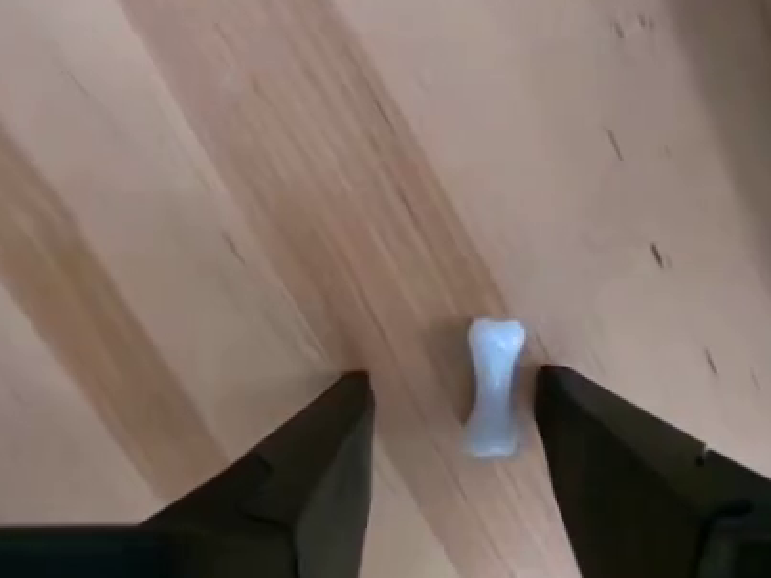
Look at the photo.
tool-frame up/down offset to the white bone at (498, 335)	Up by 1.1 centimeters
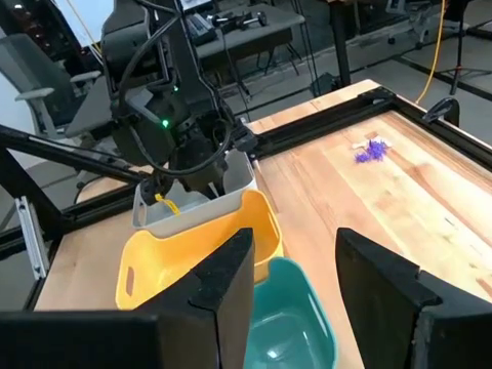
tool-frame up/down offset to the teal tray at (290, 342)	Down by 23.6 centimeters
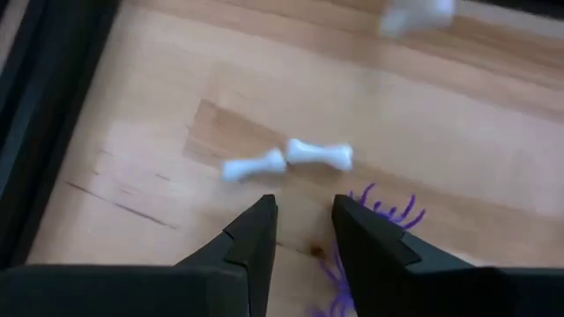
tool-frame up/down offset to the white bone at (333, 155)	Up by 2.1 centimeters
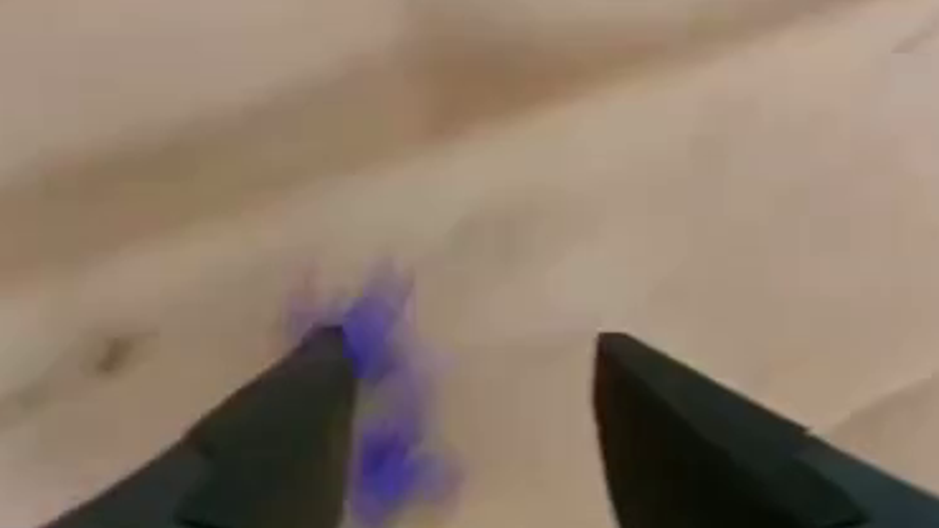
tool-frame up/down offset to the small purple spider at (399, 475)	Down by 4.8 centimeters
